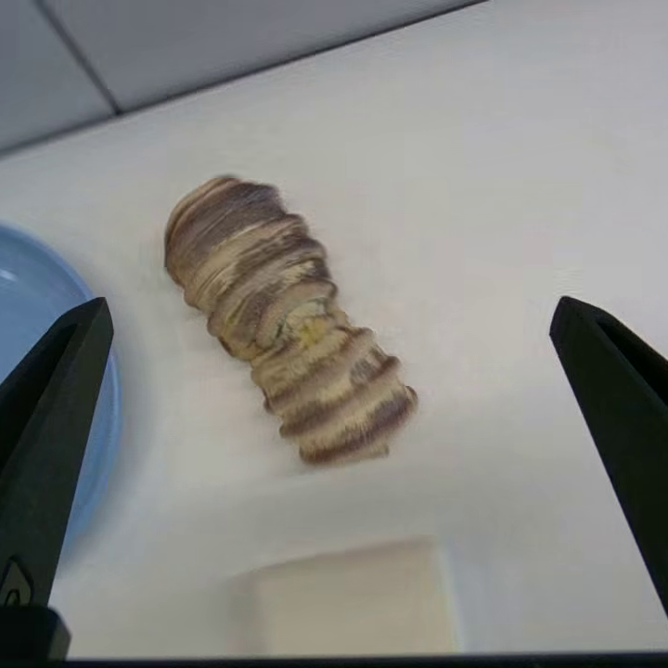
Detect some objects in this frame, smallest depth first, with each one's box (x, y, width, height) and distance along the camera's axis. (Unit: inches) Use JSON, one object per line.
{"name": "beige square block", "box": [253, 540, 205, 115], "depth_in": 10.4}
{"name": "brown striped bread roll", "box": [165, 177, 252, 287], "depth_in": 10.9}

